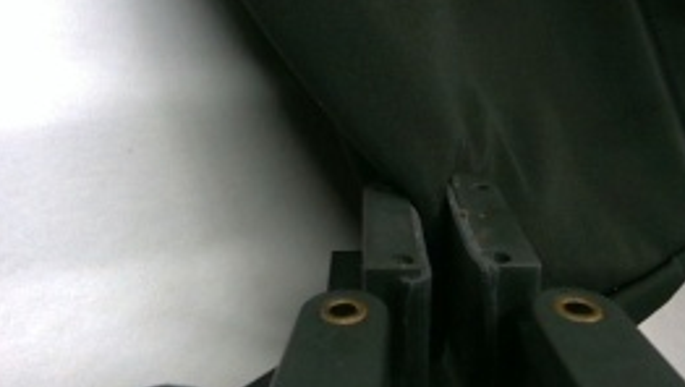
How far into the scene is the spot at pixel x=273, y=236, counting from the camera? Spell it out.
fifteen centimetres

i need the depth for the spot at pixel x=27, y=278
Spell it out.
eleven centimetres

How much distance separates the camera from the spot at pixel x=103, y=383? Spell it out.
twelve centimetres

How far is the spot at pixel x=194, y=333 from me, looking through this camera? Spell it out.
thirteen centimetres

The spot at pixel x=9, y=194 is less than 20 centimetres from camera, true?
yes

Not the pixel distance, the real one: how far is the spot at pixel x=273, y=236 from the spot at pixel x=77, y=351? Spell it out.
five centimetres

Report the depth value at the spot at pixel x=77, y=351. Spell it out.
eleven centimetres

Range to the spot at pixel x=257, y=356? Spell it out.
thirteen centimetres

